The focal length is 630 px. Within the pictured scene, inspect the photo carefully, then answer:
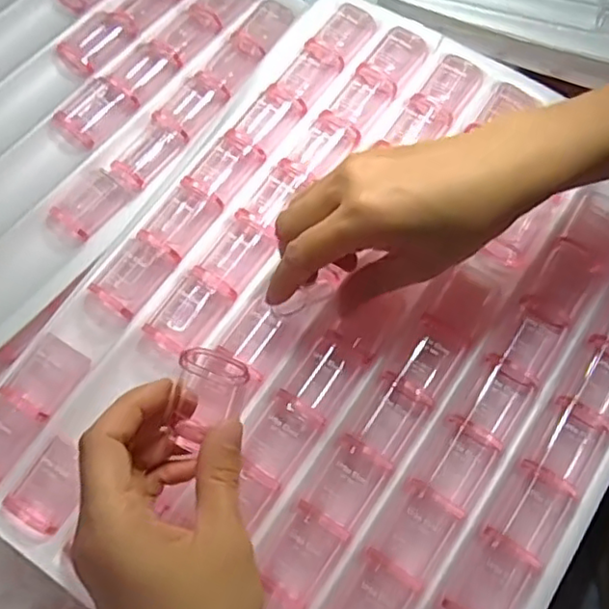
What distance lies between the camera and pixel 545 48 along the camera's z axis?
43.7cm

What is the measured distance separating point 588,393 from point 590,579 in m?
0.179

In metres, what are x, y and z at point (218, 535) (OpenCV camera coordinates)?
(-0.032, 0.089, 0.245)

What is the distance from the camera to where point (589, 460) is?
317mm

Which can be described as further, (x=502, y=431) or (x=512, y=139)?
(x=502, y=431)

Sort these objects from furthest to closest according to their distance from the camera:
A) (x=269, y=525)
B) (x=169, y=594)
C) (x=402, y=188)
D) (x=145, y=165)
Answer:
(x=145, y=165) > (x=269, y=525) > (x=402, y=188) > (x=169, y=594)

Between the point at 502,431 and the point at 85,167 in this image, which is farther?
the point at 85,167

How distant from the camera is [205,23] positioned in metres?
0.473

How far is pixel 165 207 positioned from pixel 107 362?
0.096m

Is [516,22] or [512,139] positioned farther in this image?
[516,22]

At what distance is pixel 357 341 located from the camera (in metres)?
0.346

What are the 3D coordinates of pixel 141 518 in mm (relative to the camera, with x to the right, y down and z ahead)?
(-59, 79, 235)

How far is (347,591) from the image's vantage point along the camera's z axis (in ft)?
0.997

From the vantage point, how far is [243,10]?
1.596ft

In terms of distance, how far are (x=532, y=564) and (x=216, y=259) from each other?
0.760 ft

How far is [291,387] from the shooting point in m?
0.335

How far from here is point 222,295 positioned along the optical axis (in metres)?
0.364

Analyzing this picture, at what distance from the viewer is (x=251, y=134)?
1.323ft

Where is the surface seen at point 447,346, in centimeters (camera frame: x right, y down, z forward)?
(8.0, 2.4, 34.4)

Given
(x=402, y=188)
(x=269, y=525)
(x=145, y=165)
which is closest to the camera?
(x=402, y=188)

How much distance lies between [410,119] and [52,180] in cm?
25.5

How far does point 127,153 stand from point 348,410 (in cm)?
23.8

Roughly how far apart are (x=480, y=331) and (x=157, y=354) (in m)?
0.182
